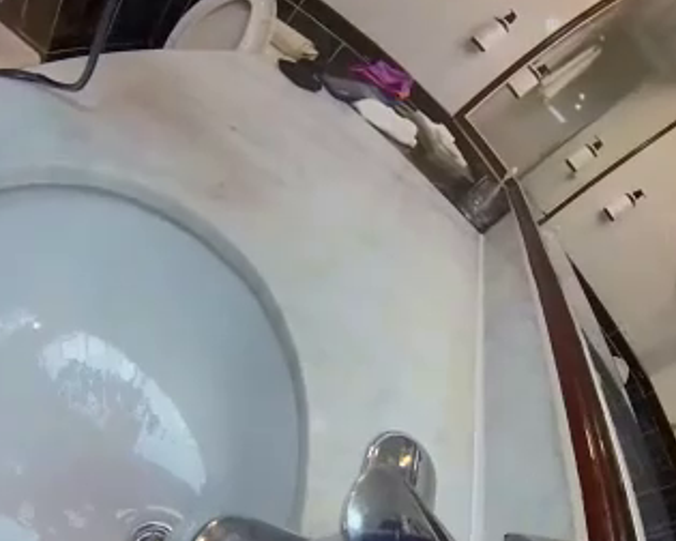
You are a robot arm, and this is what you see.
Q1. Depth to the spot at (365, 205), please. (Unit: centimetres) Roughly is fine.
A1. 47 cm

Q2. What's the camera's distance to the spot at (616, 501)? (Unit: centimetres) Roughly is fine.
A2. 12 cm

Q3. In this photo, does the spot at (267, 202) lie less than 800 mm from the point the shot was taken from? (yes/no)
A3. Yes

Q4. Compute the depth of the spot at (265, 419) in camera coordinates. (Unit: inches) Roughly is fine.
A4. 8 in

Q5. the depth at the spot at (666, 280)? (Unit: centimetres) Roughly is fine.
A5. 95 cm

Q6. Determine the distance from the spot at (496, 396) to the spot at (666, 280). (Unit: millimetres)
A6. 1372 mm

